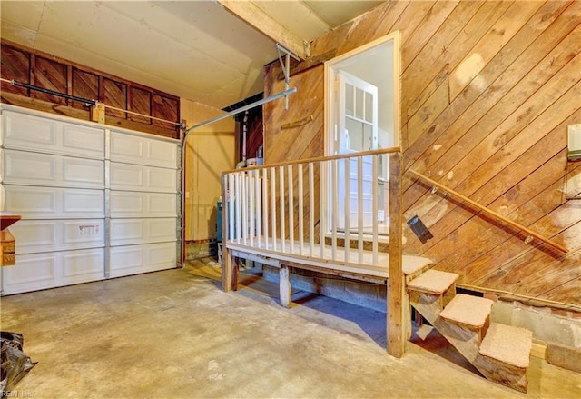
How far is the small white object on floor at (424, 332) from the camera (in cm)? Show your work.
Edge pixels: (430, 325), (420, 339)
Real span ≈ 15.1 cm
Apparent span = √((430 - 420)² + (339 - 325)²) = 17 px
Focal length ≈ 270 px
Depth = focal length × real span / apparent span = 270 × 15.1 / 17 = 239.8 cm
